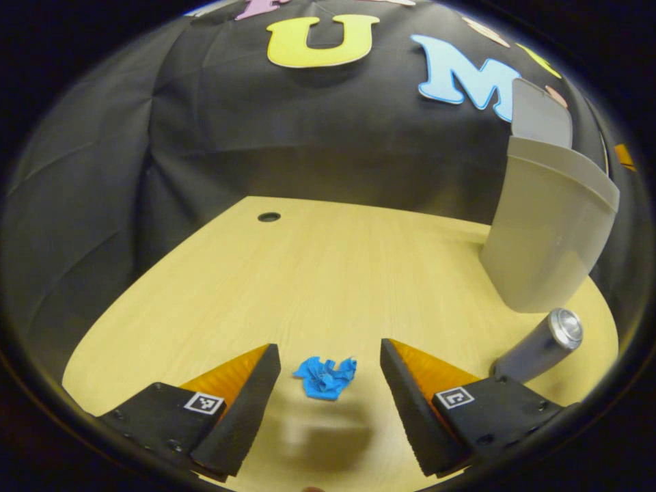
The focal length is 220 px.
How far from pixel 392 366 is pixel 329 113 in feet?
1.959

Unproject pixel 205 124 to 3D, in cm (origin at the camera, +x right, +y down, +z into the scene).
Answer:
(-38.6, -44.5, 51.2)

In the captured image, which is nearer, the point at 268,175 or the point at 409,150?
the point at 409,150

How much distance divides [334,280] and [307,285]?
0.041 meters

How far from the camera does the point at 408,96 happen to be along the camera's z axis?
0.412m

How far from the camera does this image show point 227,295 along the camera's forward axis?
26.5 cm

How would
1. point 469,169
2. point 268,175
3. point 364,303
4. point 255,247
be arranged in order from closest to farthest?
point 364,303 → point 255,247 → point 469,169 → point 268,175

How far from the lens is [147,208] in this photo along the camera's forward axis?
64.1 cm

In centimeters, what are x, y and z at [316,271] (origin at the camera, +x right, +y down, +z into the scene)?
(-1.7, 4.4, 33.0)

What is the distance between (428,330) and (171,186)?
923 mm

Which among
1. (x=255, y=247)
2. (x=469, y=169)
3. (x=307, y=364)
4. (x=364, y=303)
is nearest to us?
(x=307, y=364)

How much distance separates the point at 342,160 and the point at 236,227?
334mm

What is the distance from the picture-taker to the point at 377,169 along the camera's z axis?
0.541 m

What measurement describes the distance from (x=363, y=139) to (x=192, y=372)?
61.9 centimetres

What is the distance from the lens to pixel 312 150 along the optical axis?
1.759 feet

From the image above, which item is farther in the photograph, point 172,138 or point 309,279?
point 172,138

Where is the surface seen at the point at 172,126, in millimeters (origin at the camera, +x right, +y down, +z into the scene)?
(-548, -492, 514)

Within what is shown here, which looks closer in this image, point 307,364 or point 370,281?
point 307,364

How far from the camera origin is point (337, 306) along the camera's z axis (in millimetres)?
269

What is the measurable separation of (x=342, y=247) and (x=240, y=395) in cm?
34.3

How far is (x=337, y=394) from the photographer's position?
15.3 centimetres

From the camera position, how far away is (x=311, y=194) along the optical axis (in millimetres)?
611

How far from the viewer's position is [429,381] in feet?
0.265
